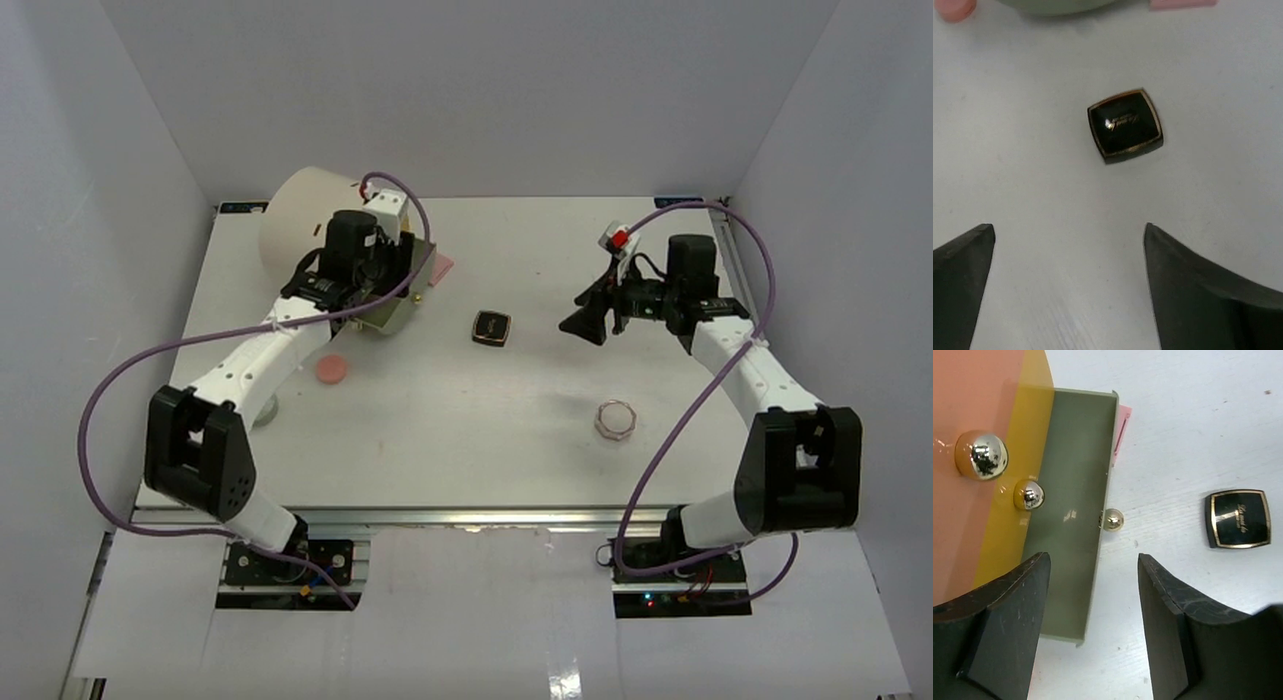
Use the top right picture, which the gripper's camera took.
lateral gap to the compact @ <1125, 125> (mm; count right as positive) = 48
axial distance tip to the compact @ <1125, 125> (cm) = 18.0
